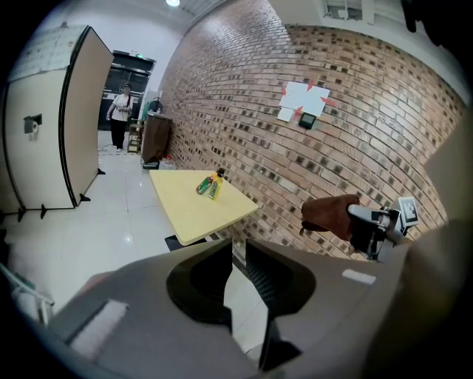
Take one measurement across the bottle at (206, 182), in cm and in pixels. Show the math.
Real span: about 15.9 cm
Edges: (197, 192), (215, 174)
Apparent span = sqrt((215 - 197)^2 + (192 - 174)^2) = 25 px
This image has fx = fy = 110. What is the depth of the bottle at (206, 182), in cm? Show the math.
Depth = focal length * real span / apparent span = 110 * 15.9 / 25 = 70.0 cm
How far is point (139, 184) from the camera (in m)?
1.471
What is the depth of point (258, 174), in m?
0.844
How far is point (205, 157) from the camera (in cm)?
123.9
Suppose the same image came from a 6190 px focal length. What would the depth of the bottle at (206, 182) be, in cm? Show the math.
Depth = focal length * real span / apparent span = 6190 * 15.9 / 25 = 3936.8 cm
